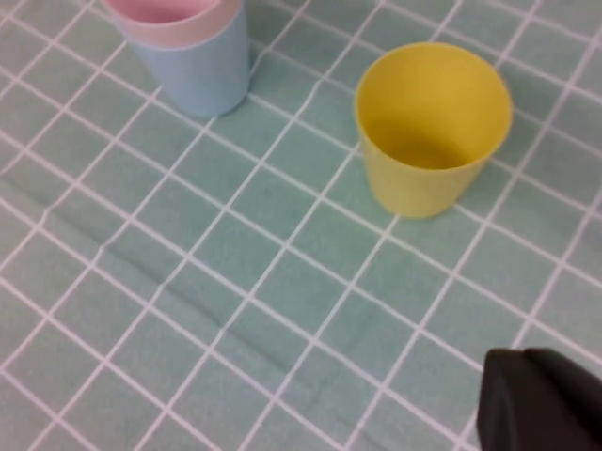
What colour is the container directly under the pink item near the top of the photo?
Blue
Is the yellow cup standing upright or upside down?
Standing upright
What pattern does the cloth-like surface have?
It has a grid of pale crossing lines on a green-blue background.
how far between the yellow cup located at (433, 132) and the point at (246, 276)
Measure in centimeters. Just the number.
14.5
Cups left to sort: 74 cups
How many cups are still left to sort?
There are 74 cups left to sort.
